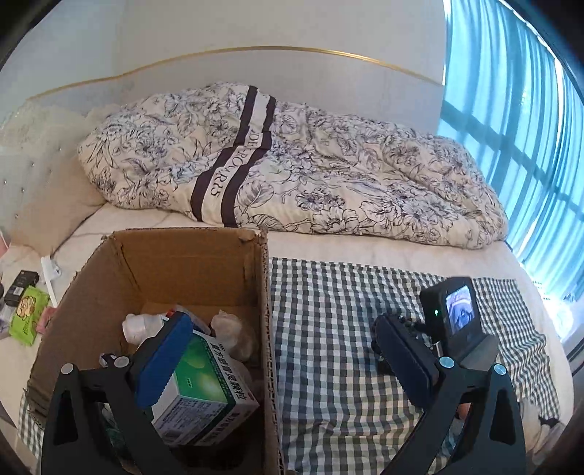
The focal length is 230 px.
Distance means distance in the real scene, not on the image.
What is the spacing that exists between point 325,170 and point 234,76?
2.804 ft

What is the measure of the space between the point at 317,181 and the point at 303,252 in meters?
0.234

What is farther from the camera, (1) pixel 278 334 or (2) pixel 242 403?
(1) pixel 278 334

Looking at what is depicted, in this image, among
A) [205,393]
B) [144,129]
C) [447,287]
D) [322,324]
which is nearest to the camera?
[205,393]

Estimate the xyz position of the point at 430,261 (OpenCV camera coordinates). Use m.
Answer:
(0.359, 0.026, 0.468)

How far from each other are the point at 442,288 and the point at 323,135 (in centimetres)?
72.6

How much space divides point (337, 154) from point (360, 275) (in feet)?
1.538

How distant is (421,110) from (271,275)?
127.8 centimetres

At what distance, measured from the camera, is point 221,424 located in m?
0.134

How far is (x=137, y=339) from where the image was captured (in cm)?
24.1

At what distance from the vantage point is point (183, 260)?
10.90 inches

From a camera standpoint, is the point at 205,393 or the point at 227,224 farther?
the point at 227,224

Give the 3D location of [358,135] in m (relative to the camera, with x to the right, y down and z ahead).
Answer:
(0.276, -0.423, 0.715)

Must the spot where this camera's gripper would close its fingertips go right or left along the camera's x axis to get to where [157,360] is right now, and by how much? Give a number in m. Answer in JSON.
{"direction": "left", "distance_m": 0.051}

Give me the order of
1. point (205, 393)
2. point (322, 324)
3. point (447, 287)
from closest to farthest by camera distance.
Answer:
point (205, 393)
point (447, 287)
point (322, 324)

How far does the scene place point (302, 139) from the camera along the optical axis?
0.774m

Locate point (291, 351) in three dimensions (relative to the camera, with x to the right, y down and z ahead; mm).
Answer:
(11, 142, 295)

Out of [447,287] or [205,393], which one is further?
[447,287]

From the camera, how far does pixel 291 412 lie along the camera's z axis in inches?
8.69

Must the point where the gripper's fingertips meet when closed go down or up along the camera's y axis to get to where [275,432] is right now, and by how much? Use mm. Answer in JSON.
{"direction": "down", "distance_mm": 78}

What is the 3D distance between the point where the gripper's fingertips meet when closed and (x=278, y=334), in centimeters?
20.5

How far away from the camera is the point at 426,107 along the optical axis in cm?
90.1

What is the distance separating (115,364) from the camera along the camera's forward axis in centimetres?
6.1

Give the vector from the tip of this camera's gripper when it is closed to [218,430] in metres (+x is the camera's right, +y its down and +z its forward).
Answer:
(-0.053, 0.114, 0.006)

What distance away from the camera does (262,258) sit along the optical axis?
0.763ft

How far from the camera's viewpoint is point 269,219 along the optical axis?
1.686 ft
